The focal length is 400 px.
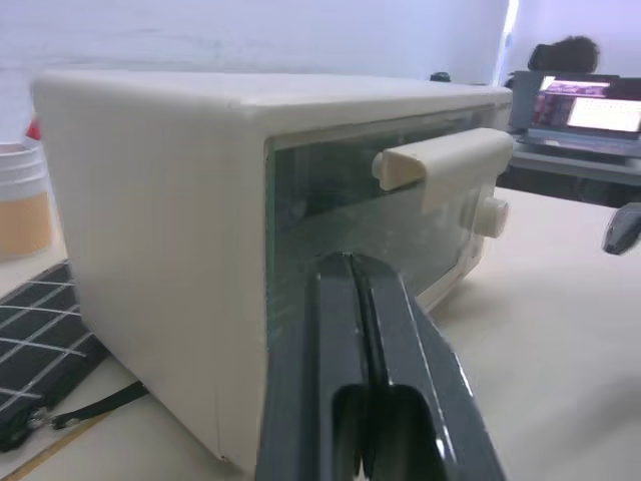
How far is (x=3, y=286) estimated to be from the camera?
0.336 metres

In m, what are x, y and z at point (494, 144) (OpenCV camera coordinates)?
(0.094, -0.053, 0.211)

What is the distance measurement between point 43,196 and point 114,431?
0.285 meters

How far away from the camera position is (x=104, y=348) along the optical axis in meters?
0.267

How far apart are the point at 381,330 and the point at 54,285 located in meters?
0.346

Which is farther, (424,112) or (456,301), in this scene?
(456,301)

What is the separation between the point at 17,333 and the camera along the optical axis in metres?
0.268

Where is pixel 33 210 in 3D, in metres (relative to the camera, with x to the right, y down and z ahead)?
(-0.284, -0.031, 0.387)

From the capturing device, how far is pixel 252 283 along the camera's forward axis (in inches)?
5.61

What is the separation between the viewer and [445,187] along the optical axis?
0.170 meters

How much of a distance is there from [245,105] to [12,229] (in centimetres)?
37.7

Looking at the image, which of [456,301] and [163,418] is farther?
[456,301]

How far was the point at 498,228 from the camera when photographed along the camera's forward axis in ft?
1.119

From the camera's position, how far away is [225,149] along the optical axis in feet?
0.415

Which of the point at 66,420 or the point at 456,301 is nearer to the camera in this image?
the point at 66,420

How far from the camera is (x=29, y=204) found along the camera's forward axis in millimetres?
383

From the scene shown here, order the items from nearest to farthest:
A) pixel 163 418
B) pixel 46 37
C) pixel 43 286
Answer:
pixel 163 418 < pixel 43 286 < pixel 46 37

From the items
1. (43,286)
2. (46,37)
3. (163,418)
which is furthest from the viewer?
(46,37)

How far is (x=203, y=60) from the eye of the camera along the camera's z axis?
652mm

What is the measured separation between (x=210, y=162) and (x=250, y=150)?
0.016 meters

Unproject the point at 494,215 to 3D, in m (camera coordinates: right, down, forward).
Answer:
(0.149, -0.022, 0.335)

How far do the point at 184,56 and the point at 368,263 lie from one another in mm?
656

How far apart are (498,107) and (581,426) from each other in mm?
215
